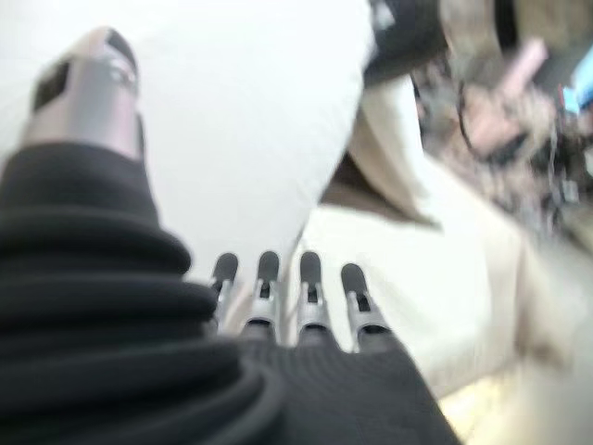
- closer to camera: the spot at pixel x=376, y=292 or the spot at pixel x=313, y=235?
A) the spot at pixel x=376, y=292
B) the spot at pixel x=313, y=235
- B) the spot at pixel x=313, y=235
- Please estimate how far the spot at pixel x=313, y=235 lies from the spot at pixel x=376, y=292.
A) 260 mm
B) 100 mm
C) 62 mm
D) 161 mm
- D) 161 mm
